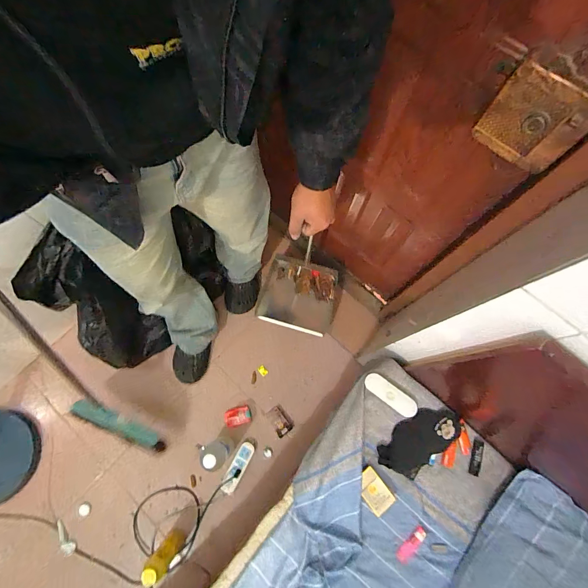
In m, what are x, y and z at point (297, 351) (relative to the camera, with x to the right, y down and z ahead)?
(0.012, 0.215, 1.196)

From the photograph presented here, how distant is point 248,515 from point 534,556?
0.763m

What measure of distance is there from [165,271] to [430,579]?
862mm

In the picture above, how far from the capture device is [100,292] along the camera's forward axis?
0.831 metres

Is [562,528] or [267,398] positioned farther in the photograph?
[267,398]

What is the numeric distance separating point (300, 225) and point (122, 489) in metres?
1.053

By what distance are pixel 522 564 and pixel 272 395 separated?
761mm

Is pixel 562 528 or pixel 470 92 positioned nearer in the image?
pixel 470 92

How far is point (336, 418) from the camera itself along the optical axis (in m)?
0.771

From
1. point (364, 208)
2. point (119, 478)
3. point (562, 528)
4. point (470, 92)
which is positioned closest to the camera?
point (470, 92)

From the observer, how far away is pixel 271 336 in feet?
3.964

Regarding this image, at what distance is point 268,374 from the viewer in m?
1.177

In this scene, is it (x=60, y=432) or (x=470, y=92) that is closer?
(x=470, y=92)

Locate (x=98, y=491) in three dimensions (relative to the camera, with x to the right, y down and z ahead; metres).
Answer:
(-0.627, 0.635, 1.034)

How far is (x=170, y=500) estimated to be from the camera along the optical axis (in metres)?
1.041

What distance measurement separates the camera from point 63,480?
40.37 inches

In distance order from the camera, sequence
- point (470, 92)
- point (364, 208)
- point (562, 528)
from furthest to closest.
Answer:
point (364, 208) → point (562, 528) → point (470, 92)

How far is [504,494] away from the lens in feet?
2.274

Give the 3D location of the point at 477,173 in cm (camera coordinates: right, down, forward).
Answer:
(34.6, -22.6, 60.5)

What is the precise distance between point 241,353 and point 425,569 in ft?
2.577

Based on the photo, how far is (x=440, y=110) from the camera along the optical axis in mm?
577

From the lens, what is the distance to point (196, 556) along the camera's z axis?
0.999 metres

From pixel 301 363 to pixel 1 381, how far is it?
998 mm
